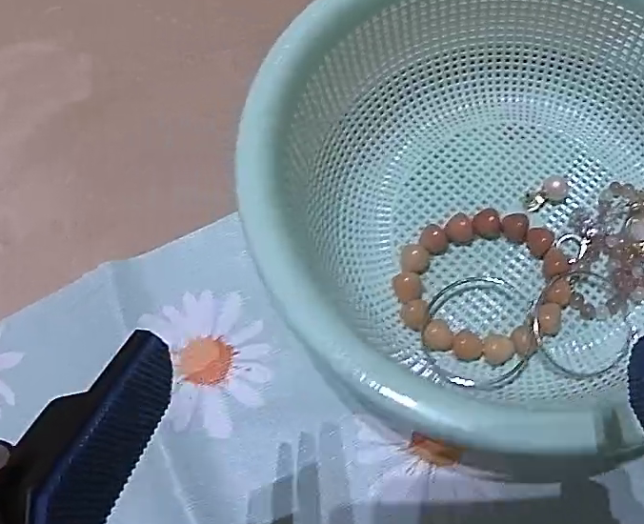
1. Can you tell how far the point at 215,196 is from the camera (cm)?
The depth is 27.5 centimeters.
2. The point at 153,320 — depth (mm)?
I'd estimate 248 millimeters.
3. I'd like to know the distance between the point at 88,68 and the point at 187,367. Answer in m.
0.210 meters
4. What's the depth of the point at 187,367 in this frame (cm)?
Depth: 23.9 centimeters.
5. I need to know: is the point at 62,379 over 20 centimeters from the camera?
yes
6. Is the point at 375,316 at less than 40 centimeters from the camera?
yes
